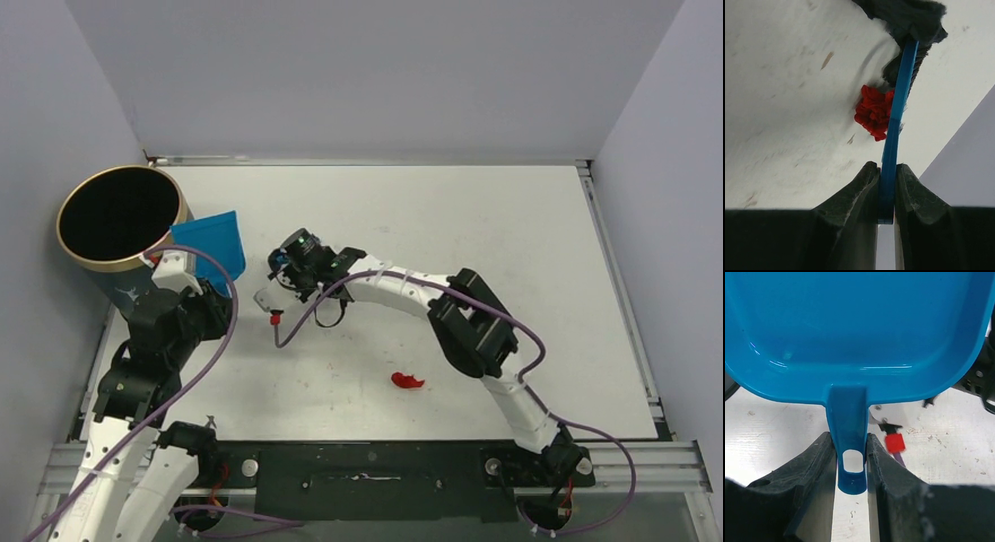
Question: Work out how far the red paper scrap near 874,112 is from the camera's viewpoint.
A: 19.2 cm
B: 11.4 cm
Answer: A

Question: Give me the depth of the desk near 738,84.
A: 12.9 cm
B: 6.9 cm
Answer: A

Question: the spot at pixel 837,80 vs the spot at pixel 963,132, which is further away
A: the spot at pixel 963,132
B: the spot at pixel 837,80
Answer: A

